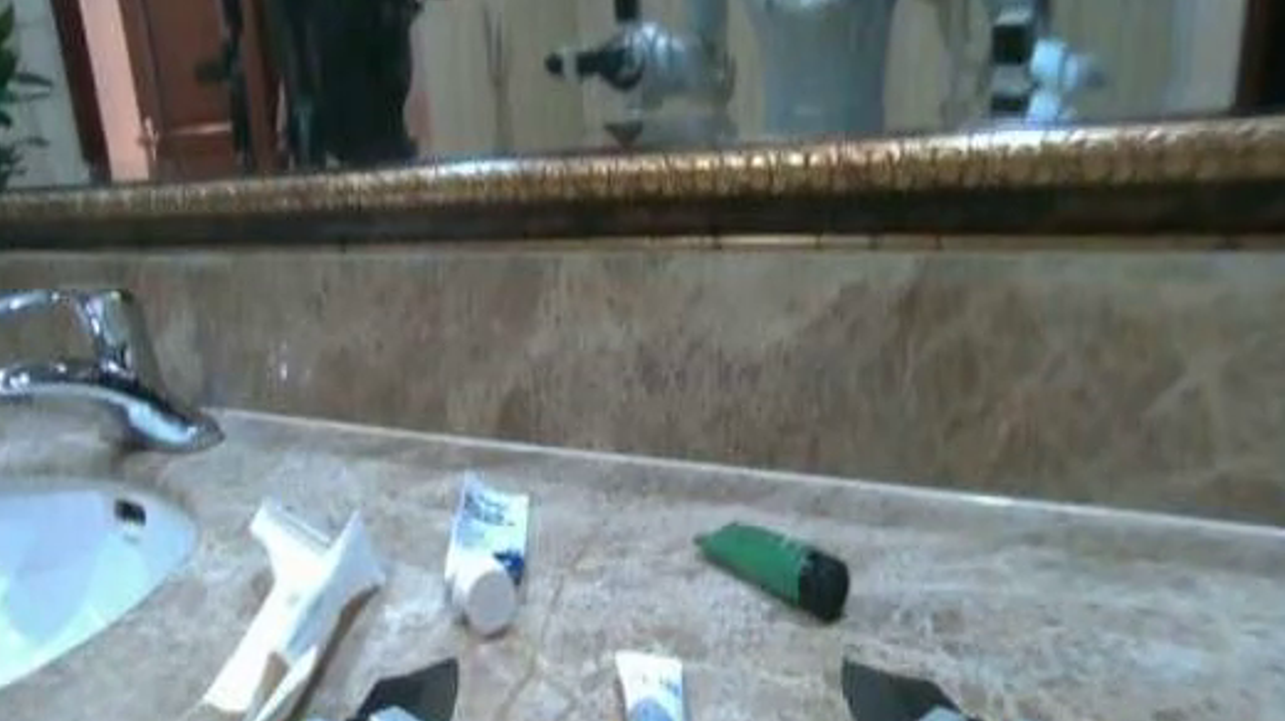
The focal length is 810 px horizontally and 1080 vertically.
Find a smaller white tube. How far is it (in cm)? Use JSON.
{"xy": [653, 700], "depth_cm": 37.7}
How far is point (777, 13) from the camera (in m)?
1.24
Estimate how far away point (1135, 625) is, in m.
0.41
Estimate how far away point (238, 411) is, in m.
0.81
